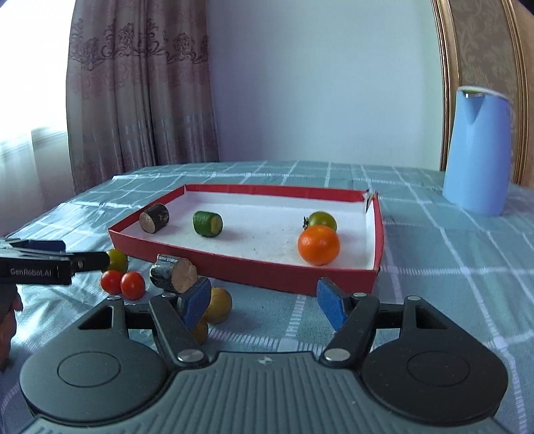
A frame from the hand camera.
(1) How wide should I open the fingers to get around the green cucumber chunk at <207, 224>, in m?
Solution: 0.038 m
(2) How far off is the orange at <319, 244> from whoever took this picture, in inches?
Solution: I'd estimate 9.3 in.
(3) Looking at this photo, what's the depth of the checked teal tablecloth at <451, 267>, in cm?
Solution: Approximately 21.4 cm.
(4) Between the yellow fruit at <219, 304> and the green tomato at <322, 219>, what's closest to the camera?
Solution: Closer: the yellow fruit
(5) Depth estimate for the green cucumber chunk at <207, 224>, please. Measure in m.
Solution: Somewhere near 0.300 m.
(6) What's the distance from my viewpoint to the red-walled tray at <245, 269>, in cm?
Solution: 21.4 cm, roughly.
